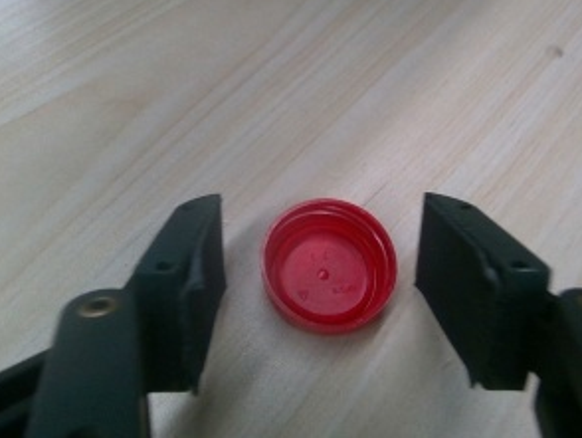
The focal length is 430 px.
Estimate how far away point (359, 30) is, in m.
0.157
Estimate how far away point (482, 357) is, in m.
0.074
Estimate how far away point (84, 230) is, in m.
0.118
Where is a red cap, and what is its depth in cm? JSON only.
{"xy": [329, 252], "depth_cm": 11.6}
